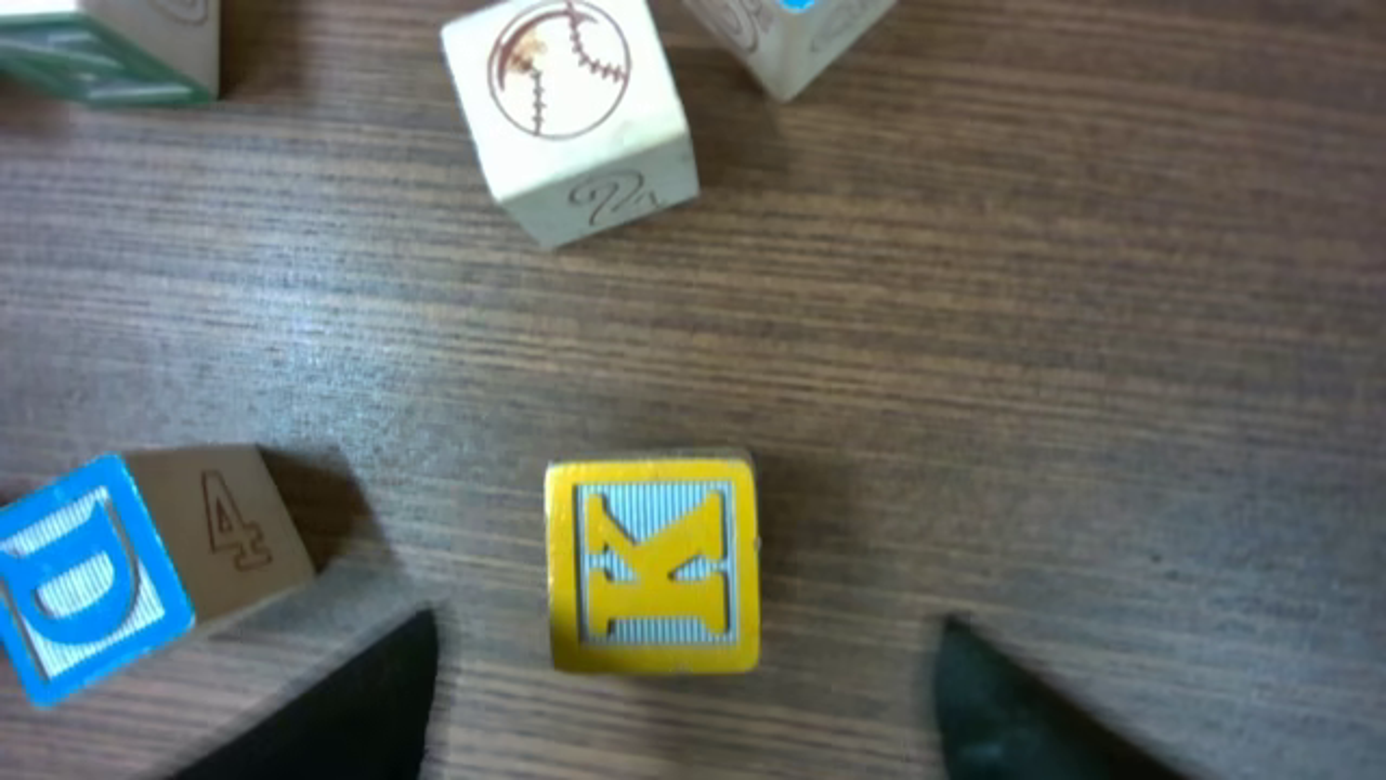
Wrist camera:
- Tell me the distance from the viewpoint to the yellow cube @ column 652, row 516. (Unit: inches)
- The distance between the lens and the yellow cube @ column 652, row 516 is 3.8 in.
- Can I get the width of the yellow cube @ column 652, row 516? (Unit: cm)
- The yellow cube @ column 652, row 516 has a width of 2.9 cm.
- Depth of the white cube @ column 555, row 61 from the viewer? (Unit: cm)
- Looking through the camera, the white cube @ column 555, row 61 is about 10.2 cm away.
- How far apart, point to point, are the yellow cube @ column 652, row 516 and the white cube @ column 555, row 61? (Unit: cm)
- A straight line from the yellow cube @ column 652, row 516 to the white cube @ column 555, row 61 would be 6.7 cm long.
